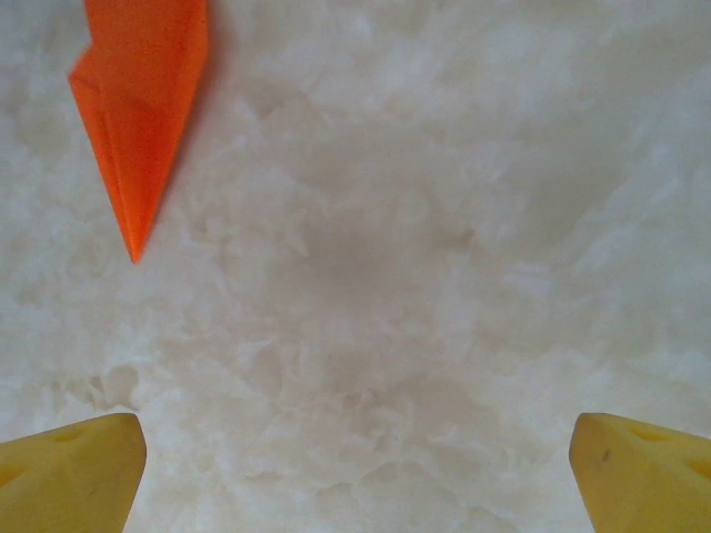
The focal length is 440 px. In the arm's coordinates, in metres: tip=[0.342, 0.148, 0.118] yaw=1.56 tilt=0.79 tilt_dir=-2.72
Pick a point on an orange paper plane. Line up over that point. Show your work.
Orange paper plane: pixel (134, 82)
Going straight down, the gripper lands at: (451, 408)
Offset right in the picture: about -0.178 m
Offset up in the picture: about 0.191 m
Picture right, in the arm's axes = (cos(yaw), sin(yaw)) = (cos(1.56), sin(1.56)) = (0.011, 1.000)
Picture up, in the arm's axes = (-sin(yaw), cos(yaw)) = (-1.000, 0.011)
Move = offset right * picture right + offset up * picture up = -0.178 * (0.011, 1.000) + 0.191 * (-1.000, 0.011) = (-0.193, -0.176) m
Target = tip + move = (0.342, 0.148) + (-0.193, -0.176) = (0.149, -0.028) m
Length of the move = sqrt((-0.193)^2 + (-0.176)^2) = 0.261 m
Lined up already (within 0.02 m)? 0.261 >= 0.02, so no
